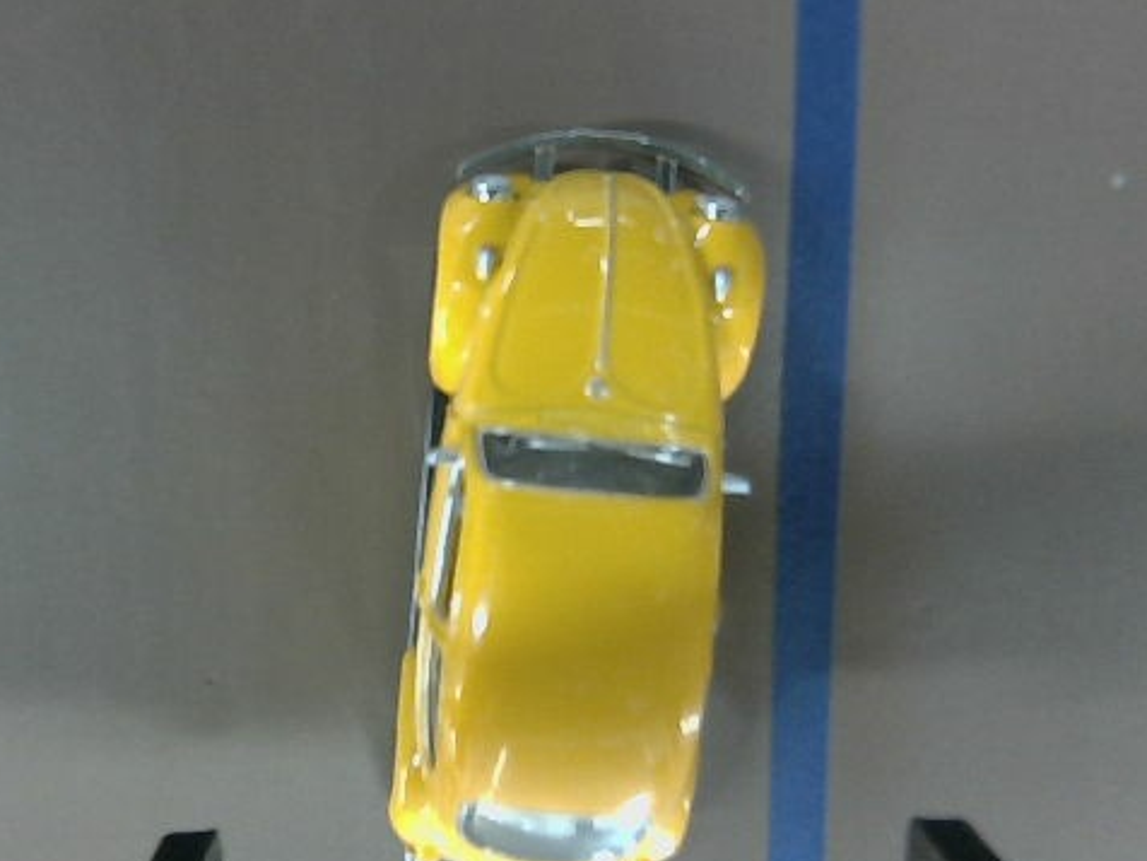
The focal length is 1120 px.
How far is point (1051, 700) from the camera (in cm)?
19.4
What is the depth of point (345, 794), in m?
0.194
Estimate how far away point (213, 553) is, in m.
0.187
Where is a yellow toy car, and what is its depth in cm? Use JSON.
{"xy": [598, 254], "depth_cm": 15.0}
